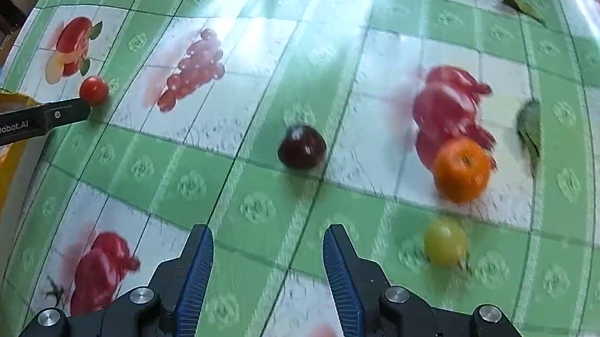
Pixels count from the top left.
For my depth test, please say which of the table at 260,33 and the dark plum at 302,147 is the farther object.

the table

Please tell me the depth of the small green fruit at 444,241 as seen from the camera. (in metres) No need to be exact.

about 0.15 metres

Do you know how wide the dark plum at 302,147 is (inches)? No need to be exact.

about 1 inch

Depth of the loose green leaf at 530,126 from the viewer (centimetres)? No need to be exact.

about 17 centimetres

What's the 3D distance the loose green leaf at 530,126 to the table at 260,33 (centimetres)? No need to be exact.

about 23 centimetres

